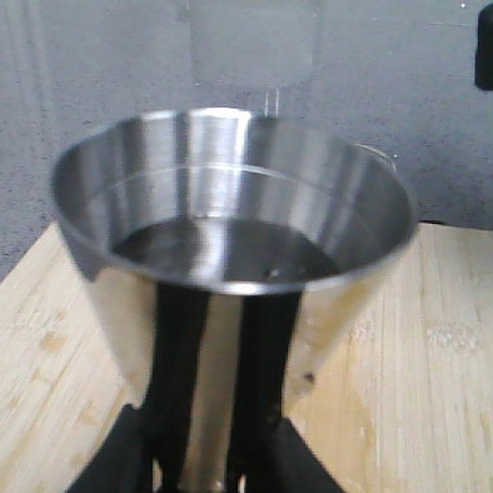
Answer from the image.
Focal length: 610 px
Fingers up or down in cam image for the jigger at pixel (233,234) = Up
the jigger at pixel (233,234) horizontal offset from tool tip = Right 0.5 cm
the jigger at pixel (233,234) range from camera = 10.3 cm
